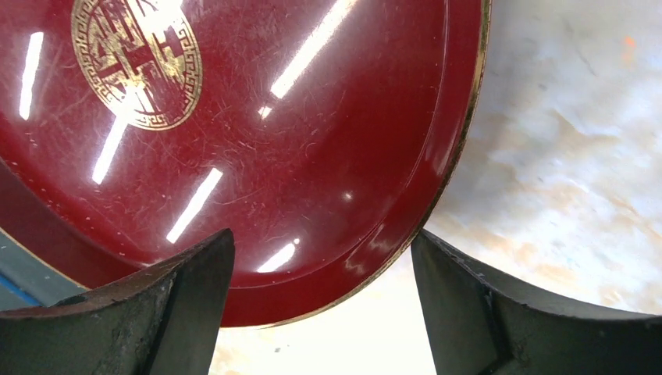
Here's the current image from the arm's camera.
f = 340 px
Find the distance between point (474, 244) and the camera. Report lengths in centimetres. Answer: 16
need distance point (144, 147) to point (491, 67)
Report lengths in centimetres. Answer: 17
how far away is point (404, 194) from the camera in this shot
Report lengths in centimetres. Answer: 14
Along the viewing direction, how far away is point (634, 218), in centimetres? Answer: 14
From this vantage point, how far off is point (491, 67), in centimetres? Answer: 13
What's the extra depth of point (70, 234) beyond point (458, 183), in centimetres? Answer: 5
